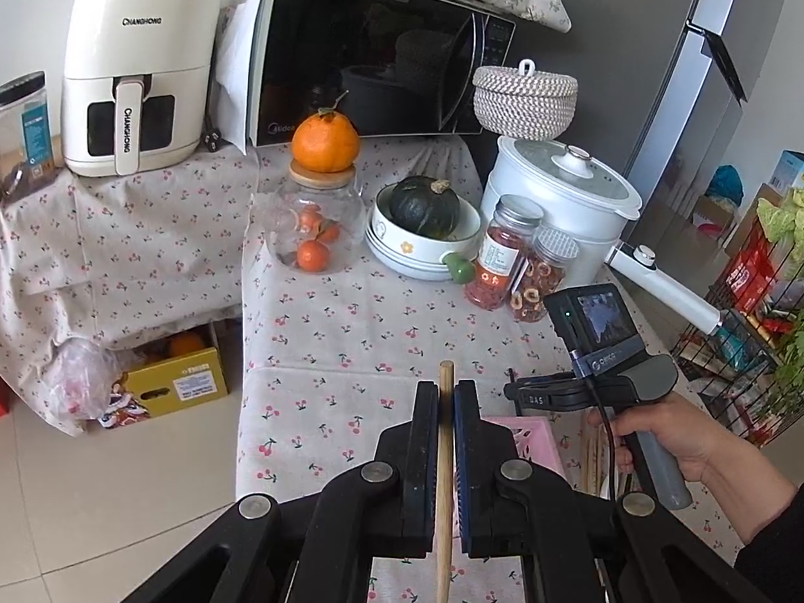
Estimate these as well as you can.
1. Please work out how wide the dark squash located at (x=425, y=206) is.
10 centimetres.
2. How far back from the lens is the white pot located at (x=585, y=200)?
47 centimetres.
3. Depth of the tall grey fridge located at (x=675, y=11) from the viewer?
52 centimetres.
